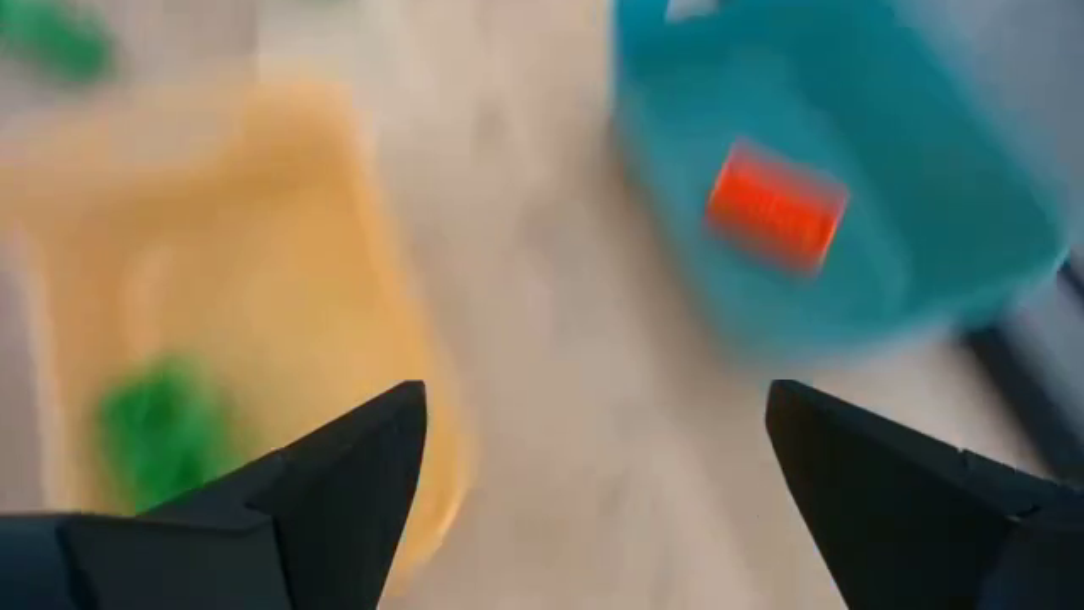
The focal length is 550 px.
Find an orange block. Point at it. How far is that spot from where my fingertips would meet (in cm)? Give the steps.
Where the fingertips would meet: pixel (597, 400), depth ~ 10.9 cm
Orange block: pixel (776, 205), depth ~ 27.8 cm
Forward = object depth - fingertip depth = 27.8 - 10.9 = 16.9 cm
Right of the fingertips ~ 10.8 cm
Down from the fingertips ~ -7.0 cm
Total distance = sqrt(forward**2 + right**2 + down**2) = sqrt(16.9**2 + 10.8**2 + (-7.0)**2) = 21.2 cm
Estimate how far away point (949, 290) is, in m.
0.254
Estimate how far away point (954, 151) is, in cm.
26.3
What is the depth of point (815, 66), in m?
0.319
